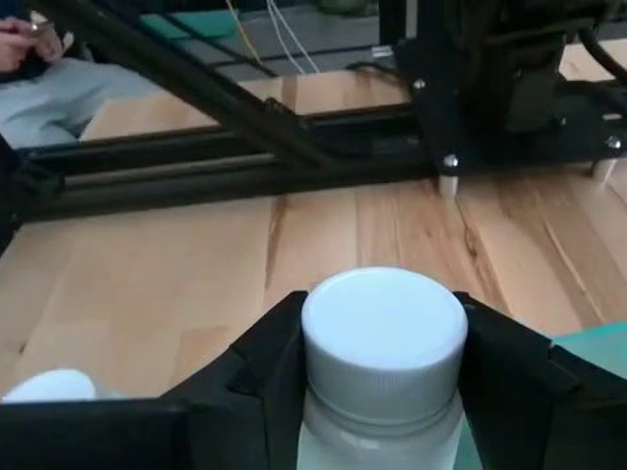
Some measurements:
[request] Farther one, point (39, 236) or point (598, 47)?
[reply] Point (39, 236) is further away.
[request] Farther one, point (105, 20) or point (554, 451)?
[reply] Point (105, 20) is further away.
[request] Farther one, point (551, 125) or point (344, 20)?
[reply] Point (344, 20) is further away.
